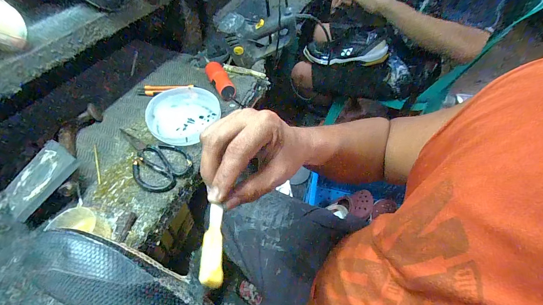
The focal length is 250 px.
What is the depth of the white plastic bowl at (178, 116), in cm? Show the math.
Edges: (144, 115), (221, 115)
Real span ≈ 17.0 cm
Apparent span = 221 - 144 = 77 px
Distance from the camera = focal length × real span / apparent span = 250 × 17.0 / 77 = 55.2 cm
